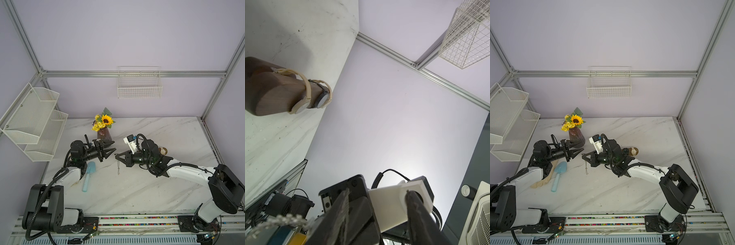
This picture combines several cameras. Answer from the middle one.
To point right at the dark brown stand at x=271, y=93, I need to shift twelve centimetres left and four centimetres up.
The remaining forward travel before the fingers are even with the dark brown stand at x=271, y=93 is nine centimetres.
